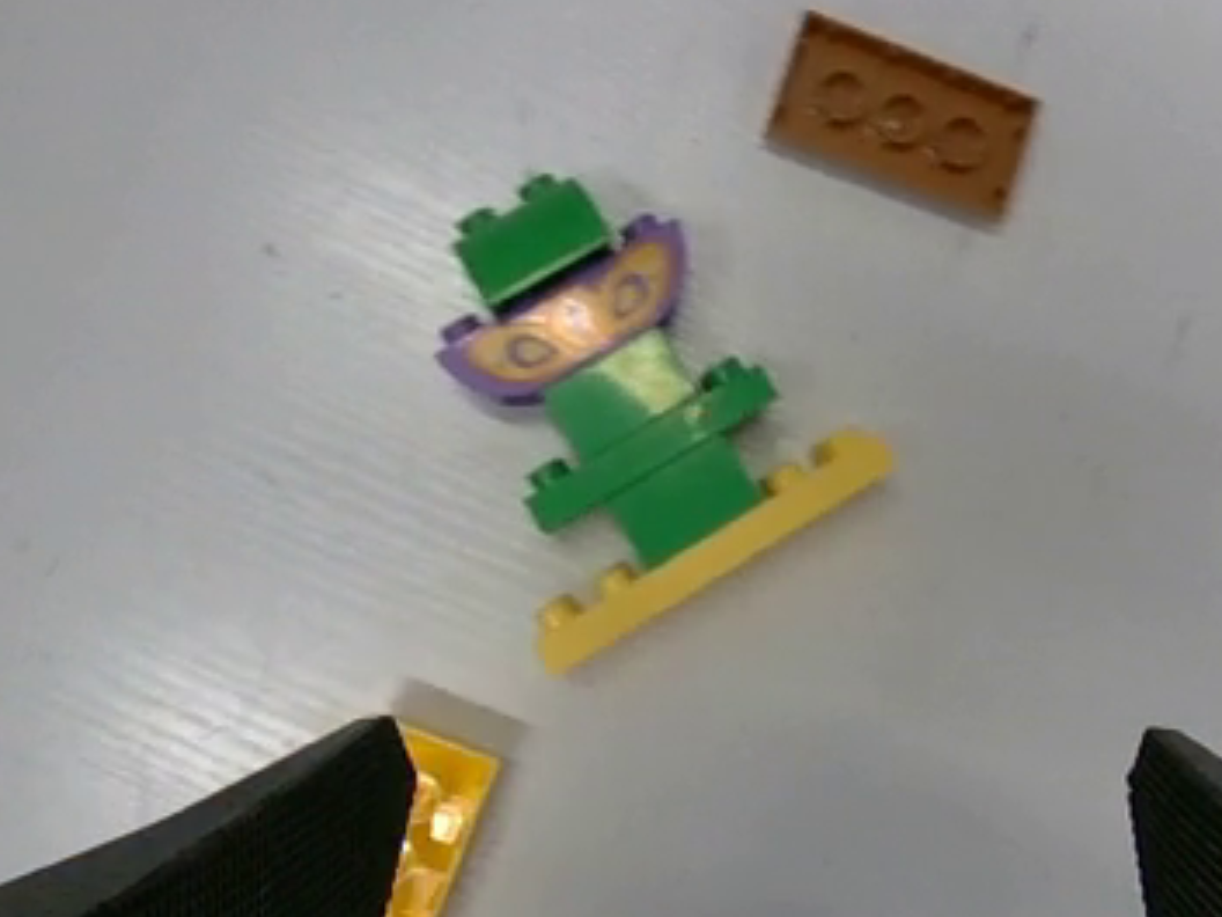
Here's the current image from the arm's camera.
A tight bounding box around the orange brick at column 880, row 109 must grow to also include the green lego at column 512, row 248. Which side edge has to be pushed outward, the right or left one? left
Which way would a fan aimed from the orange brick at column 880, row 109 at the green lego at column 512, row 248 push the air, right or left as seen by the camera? left
